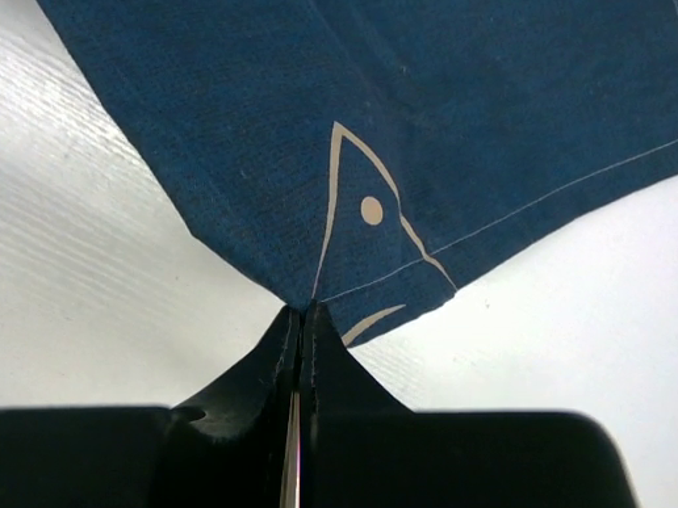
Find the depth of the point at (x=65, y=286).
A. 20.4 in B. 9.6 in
B
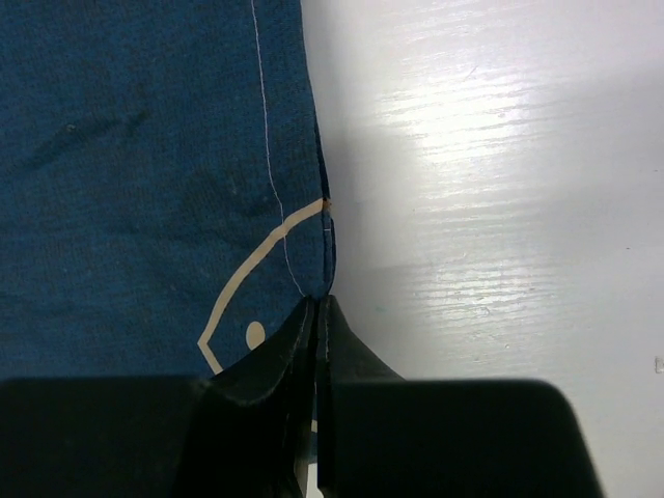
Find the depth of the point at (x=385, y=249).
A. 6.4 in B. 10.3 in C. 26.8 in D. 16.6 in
A
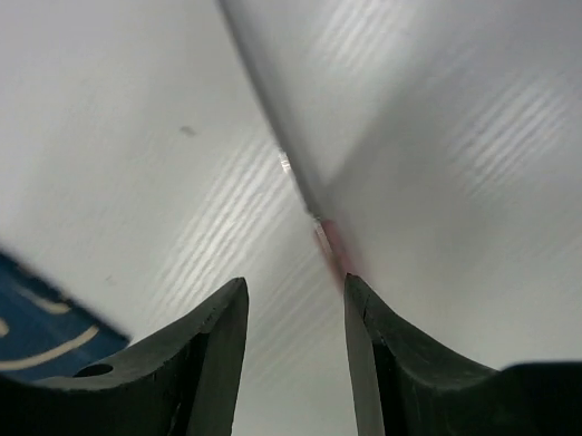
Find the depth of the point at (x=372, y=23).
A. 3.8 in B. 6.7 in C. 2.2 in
B
